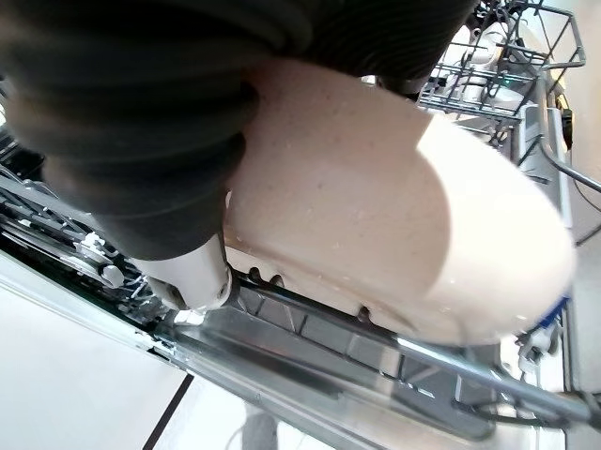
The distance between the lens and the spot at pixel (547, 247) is 7.8 centimeters.
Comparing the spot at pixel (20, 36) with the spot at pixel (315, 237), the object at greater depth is the spot at pixel (315, 237).
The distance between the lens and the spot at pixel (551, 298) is 8.4 centimeters.
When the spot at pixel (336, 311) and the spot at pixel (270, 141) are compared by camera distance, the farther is the spot at pixel (336, 311).
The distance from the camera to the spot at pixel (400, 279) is 8.0 centimeters.
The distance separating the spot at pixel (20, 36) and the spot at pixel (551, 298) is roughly 13.0 centimeters.
